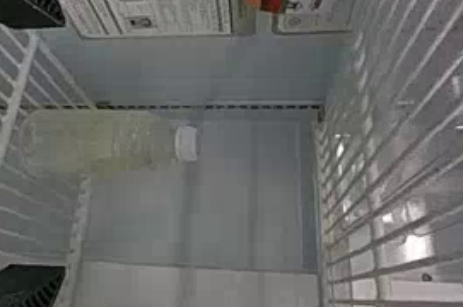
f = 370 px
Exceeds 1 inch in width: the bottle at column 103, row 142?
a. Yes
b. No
a.
